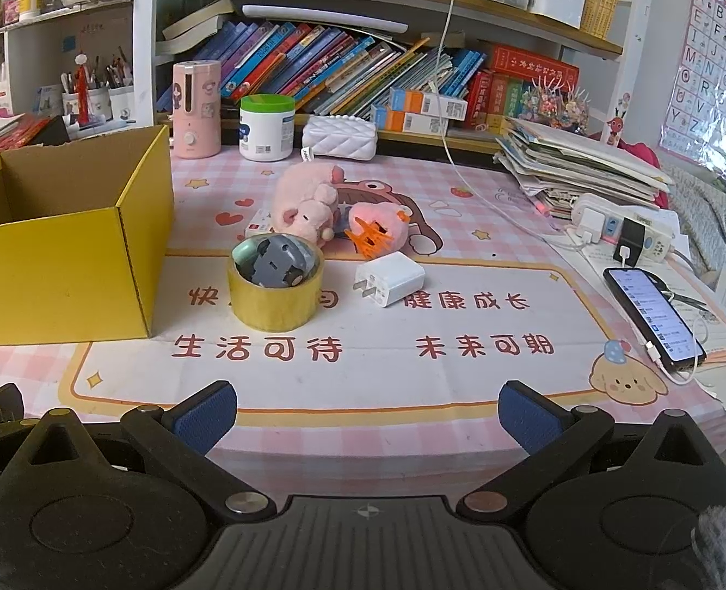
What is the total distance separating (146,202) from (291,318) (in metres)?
0.162

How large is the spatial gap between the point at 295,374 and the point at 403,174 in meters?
0.462

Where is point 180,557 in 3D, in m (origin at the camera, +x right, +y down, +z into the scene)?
(-0.025, 0.035, 0.042)

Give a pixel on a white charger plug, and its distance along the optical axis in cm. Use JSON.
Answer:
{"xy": [389, 278], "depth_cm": 37.0}

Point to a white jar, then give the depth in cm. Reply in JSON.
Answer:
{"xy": [266, 127], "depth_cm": 59.7}

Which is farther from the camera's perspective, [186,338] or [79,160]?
[79,160]

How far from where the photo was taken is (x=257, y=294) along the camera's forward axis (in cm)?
31.2

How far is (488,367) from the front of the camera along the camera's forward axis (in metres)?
0.332

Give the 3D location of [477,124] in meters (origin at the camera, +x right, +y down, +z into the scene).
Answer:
(0.253, -0.376, 0.818)

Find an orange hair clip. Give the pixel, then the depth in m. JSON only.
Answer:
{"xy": [372, 236], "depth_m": 0.405}

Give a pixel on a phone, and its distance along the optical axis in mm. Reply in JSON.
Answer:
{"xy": [652, 315], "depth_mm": 383}

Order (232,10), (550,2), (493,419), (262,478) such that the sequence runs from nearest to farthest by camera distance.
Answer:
(262,478)
(493,419)
(550,2)
(232,10)

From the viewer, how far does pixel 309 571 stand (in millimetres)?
43

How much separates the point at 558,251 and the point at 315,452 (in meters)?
0.432

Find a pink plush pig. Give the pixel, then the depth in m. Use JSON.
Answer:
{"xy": [306, 206], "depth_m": 0.405}

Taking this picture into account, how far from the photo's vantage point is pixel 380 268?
381 millimetres

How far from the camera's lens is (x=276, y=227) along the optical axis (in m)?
0.411

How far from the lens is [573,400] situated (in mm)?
309

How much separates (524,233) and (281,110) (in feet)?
1.378

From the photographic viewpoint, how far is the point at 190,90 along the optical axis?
0.550m

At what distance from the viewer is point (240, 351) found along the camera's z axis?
0.311m

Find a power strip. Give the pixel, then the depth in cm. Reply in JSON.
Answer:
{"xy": [657, 246], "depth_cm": 50.6}

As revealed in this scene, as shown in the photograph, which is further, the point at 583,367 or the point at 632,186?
the point at 632,186
